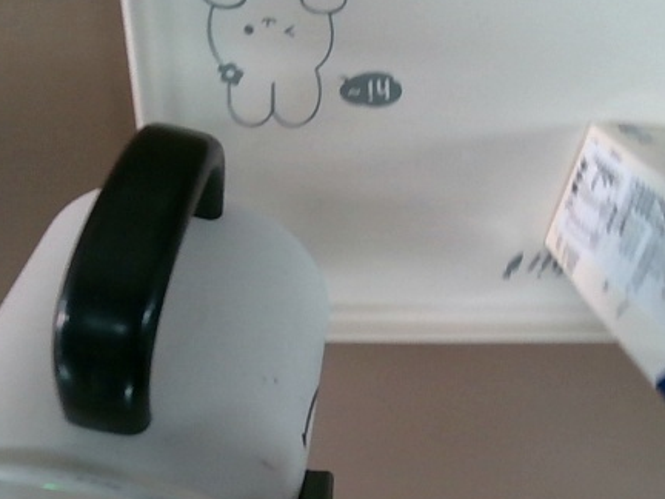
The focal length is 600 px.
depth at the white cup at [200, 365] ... 12.3 cm
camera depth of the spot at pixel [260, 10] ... 25.1 cm
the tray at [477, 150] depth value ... 29.1 cm
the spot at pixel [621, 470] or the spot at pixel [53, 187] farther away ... The spot at pixel [621, 470]
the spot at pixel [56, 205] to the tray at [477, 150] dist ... 20.7 cm
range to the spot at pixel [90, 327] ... 9.9 cm
